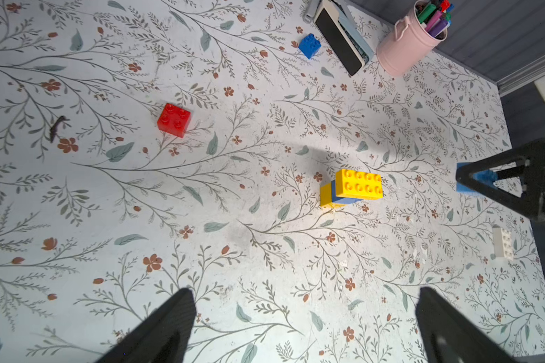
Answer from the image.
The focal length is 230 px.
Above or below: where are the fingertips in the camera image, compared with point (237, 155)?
Below.
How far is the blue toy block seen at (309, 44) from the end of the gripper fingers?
45.0 cm.
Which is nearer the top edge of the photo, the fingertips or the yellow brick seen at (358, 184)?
The yellow brick seen at (358, 184).
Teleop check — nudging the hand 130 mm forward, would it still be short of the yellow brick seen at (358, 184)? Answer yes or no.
Yes.
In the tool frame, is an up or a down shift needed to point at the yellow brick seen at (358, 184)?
Down.
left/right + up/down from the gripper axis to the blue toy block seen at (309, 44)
1.3 cm to the right, 8.7 cm up.
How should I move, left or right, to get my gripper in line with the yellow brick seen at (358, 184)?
Right.
